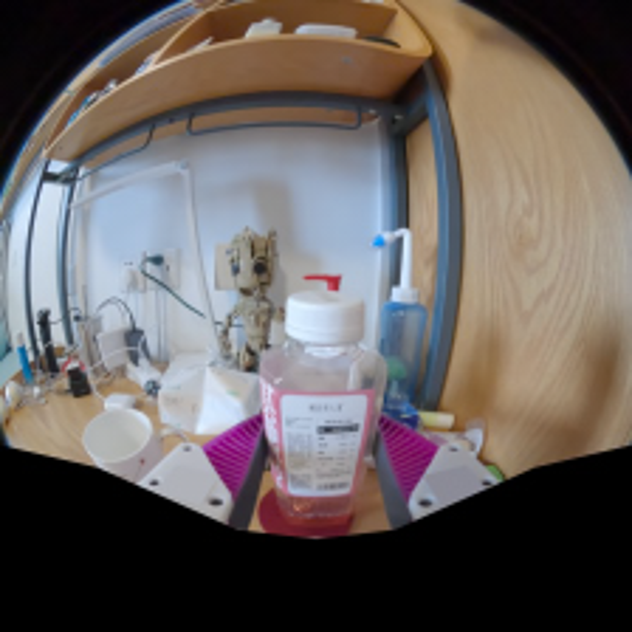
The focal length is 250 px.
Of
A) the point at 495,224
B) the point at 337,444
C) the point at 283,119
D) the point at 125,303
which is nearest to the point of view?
the point at 337,444

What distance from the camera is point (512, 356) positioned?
18.5 cm

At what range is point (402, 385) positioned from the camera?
326 mm

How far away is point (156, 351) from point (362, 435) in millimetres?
523

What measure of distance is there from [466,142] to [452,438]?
0.37 metres

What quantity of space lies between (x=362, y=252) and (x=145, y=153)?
1.832 feet

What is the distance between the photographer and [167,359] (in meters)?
0.47

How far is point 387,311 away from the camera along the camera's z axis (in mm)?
318

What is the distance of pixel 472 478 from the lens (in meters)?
0.06

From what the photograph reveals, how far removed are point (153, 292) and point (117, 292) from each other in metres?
0.12

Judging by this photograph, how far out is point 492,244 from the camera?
0.21 metres

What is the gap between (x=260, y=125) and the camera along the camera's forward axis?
0.943 feet

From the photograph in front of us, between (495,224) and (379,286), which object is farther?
(379,286)

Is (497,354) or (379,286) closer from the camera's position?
(497,354)

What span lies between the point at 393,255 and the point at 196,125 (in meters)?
0.48

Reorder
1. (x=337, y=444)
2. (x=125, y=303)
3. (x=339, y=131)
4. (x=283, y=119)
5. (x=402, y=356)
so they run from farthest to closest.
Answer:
(x=125, y=303) → (x=339, y=131) → (x=283, y=119) → (x=402, y=356) → (x=337, y=444)

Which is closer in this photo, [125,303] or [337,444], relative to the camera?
[337,444]

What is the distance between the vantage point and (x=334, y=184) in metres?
0.43

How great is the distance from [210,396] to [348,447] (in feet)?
0.71

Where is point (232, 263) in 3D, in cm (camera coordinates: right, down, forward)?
(-11.0, -6.8, 30.8)

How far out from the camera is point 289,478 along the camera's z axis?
117mm

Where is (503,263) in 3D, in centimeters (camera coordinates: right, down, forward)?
(19.5, -5.3, 19.7)

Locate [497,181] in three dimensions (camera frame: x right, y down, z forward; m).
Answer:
(0.196, -0.144, 0.179)
